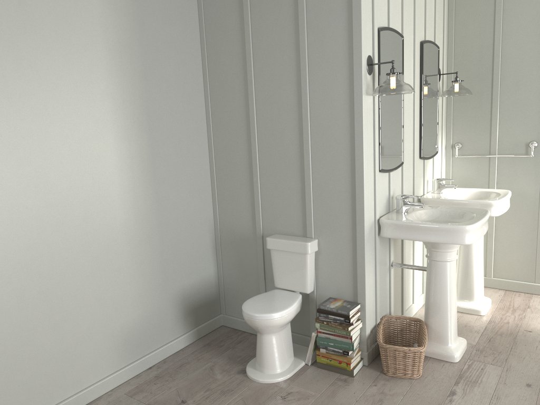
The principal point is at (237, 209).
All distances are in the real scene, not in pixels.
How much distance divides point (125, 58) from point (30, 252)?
1.24 meters

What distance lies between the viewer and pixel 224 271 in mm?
3509

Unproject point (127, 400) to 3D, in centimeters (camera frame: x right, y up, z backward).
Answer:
(-64, -110, -269)

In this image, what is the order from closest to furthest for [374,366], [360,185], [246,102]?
[360,185]
[374,366]
[246,102]

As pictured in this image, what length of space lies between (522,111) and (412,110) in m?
1.07

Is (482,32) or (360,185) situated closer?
(360,185)

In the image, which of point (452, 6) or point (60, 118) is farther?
point (452, 6)

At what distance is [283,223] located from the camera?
10.2 ft

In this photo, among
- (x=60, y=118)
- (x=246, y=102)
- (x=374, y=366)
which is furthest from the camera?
(x=246, y=102)

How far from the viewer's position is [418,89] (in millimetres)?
3371

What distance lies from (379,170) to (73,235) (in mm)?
1826

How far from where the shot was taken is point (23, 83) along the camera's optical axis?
2287 mm

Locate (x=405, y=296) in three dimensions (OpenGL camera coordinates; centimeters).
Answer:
(122, -63, -338)

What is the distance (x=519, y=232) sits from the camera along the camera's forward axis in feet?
12.5

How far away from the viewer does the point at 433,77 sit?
356 centimetres

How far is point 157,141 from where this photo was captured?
118 inches

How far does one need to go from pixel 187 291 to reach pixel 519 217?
2.74 metres

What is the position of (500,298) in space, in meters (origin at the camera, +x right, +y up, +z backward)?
(2.13, -0.72, -3.78)

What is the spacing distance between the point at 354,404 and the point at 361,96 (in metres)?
1.69

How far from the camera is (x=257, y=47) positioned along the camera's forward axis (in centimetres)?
297

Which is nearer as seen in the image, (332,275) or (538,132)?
(332,275)

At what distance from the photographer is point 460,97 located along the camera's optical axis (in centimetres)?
390

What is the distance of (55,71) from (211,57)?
3.79 feet
